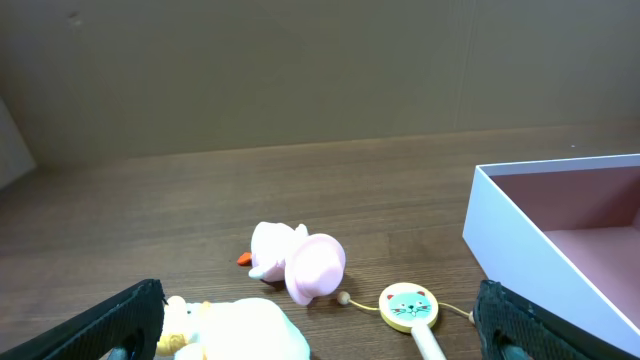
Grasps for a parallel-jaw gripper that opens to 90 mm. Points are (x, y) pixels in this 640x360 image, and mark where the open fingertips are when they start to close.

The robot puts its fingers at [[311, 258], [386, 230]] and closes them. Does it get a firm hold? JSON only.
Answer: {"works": false, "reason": "finger_hits_object"}

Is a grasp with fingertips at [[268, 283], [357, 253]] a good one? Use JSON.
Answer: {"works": true}

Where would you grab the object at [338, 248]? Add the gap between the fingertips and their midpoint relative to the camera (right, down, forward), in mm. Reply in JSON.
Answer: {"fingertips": [[272, 284], [356, 257]], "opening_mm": 81, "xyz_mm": [-5, 81, 296]}

